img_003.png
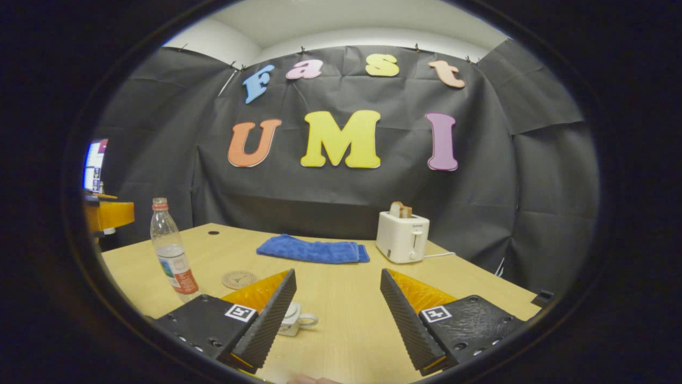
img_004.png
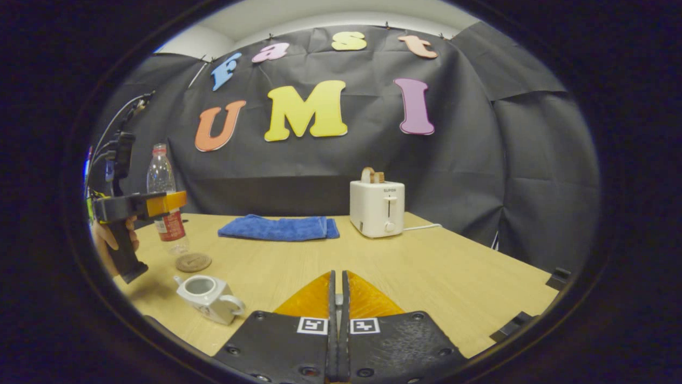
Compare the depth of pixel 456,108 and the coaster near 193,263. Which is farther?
pixel 456,108
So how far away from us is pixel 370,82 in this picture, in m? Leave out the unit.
0.648
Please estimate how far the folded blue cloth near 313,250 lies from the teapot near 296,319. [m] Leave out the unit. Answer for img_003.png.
0.401
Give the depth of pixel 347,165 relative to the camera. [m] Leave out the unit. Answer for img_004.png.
0.696
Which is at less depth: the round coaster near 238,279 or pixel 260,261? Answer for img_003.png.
round coaster near 238,279
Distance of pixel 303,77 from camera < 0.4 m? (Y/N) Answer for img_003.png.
N
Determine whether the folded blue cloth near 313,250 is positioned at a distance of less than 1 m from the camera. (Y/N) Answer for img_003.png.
Y
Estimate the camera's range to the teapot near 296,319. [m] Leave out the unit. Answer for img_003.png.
0.173
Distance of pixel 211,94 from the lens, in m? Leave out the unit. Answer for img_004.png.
0.657
